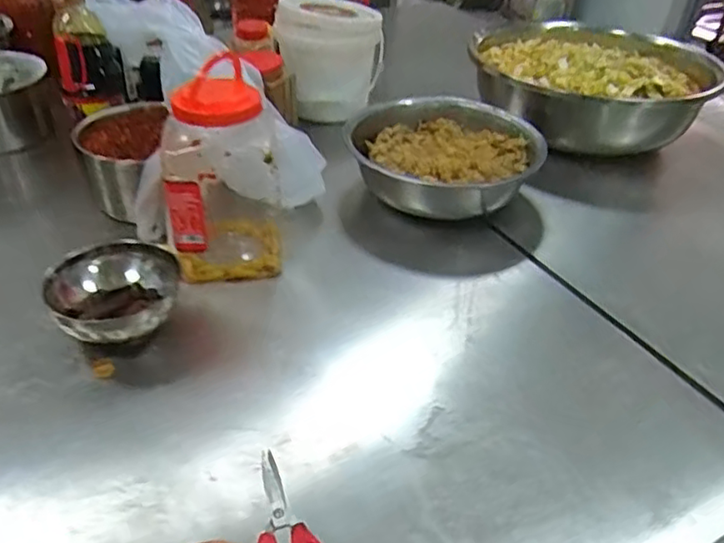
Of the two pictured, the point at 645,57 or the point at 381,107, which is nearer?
the point at 381,107

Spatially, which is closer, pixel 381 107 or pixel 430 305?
pixel 430 305

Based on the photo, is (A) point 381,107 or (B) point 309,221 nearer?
(B) point 309,221

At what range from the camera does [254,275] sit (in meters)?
0.943

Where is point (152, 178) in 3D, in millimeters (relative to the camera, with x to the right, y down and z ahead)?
(-322, -144, 962)

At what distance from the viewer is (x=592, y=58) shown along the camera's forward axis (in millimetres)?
1377

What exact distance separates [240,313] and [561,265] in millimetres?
572

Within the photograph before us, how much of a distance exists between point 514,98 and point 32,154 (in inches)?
39.17

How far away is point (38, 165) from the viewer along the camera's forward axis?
1.275 metres

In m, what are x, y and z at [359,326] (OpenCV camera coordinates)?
(-0.004, 0.080, 0.907)

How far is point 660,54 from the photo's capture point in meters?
1.375

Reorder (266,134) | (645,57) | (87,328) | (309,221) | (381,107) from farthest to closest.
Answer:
(645,57), (381,107), (309,221), (266,134), (87,328)

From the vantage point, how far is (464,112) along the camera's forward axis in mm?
1217

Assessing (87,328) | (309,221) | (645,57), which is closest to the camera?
(87,328)

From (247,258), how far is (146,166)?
0.694 ft

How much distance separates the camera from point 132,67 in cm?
128.4

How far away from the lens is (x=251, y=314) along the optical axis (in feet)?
3.020

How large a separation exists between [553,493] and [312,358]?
37.2 centimetres

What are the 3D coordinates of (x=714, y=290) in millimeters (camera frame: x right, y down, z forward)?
(600, 33, 1057)

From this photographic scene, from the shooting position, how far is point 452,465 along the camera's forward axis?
68.4 centimetres

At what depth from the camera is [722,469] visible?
2.277 feet

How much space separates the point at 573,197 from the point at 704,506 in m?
0.693

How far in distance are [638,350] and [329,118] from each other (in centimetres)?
79.5
